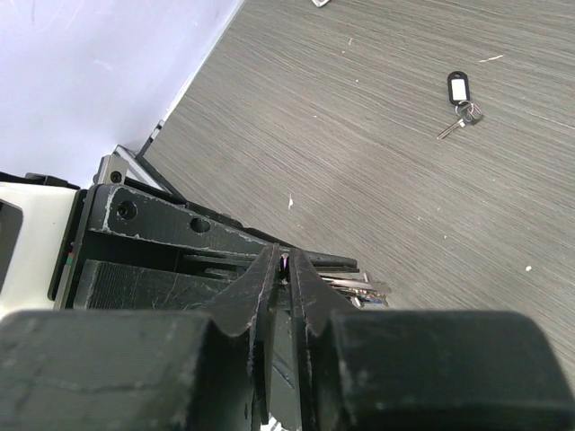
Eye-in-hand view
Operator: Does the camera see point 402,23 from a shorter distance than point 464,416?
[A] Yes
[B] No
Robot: [B] No
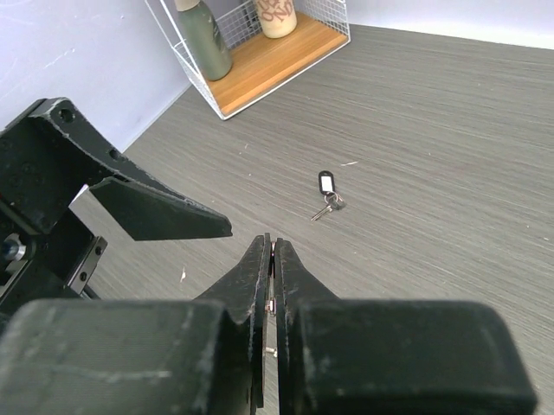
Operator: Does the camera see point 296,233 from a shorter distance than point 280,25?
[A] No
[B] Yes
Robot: [B] Yes
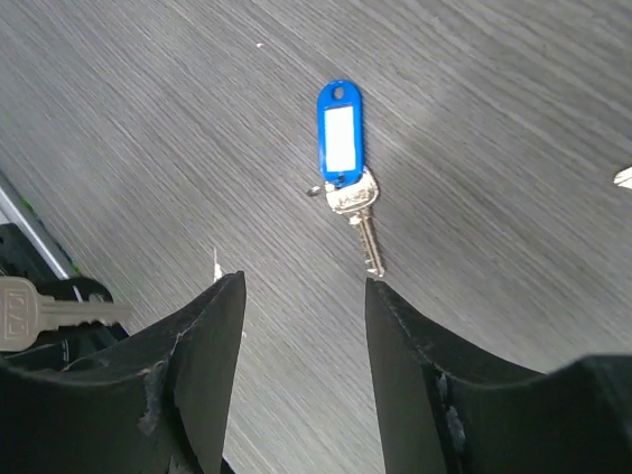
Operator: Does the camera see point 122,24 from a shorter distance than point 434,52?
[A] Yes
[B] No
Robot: [B] No
